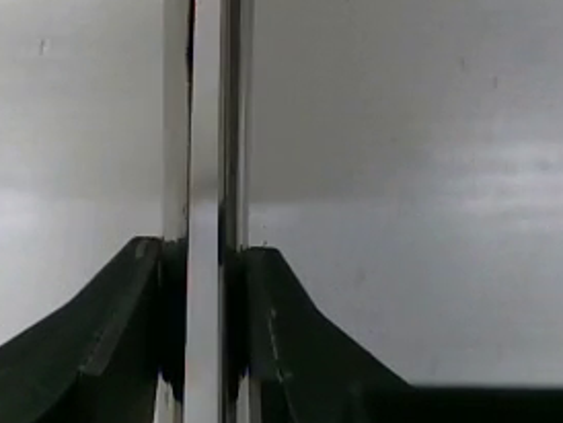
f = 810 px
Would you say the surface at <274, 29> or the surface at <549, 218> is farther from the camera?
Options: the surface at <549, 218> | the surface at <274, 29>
the surface at <549, 218>
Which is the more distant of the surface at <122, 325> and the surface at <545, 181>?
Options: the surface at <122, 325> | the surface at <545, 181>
the surface at <545, 181>
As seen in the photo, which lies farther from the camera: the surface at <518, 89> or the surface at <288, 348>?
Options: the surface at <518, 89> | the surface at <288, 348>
the surface at <518, 89>
